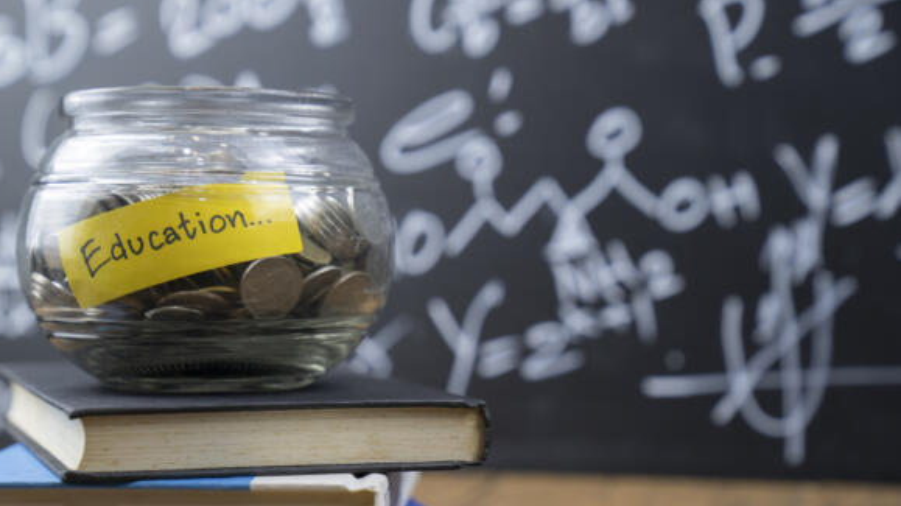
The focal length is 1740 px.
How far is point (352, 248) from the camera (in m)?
0.691
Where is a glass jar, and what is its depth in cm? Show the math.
Pixel: (204, 238)
Opposite edges: (17, 238), (391, 238)
Size in the image = 391 - 17 = 374 px
Actual size: about 14.7 cm
Depth = focal length * actual size / size in the image = 1740 * 14.7 / 374 = 68.4 cm
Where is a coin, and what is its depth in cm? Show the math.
Pixel: (198, 299)
Opposite edges: (157, 301), (232, 302)
Size in the image = sqrt((232 - 157)^2 + (302 - 301)^2) = 75 px
Actual size: about 2.8 cm
Depth = focal length * actual size / size in the image = 1740 * 2.8 / 75 = 65.0 cm
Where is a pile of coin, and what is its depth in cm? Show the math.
Pixel: (241, 285)
Opposite edges: (27, 295), (385, 263)
Size in the image = sqrt((385 - 27)^2 + (295 - 263)^2) = 359 px
Actual size: about 14.0 cm
Depth = focal length * actual size / size in the image = 1740 * 14.0 / 359 = 67.9 cm
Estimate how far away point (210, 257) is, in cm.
66.3
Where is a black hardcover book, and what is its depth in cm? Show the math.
Pixel: (240, 427)
Opposite edges: (7, 422), (483, 432)
Size in the image = sqrt((483 - 7)^2 + (432 - 422)^2) = 476 px
Actual size: about 18.1 cm
Depth = focal length * actual size / size in the image = 1740 * 18.1 / 476 = 66.2 cm
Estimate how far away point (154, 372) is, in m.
0.693
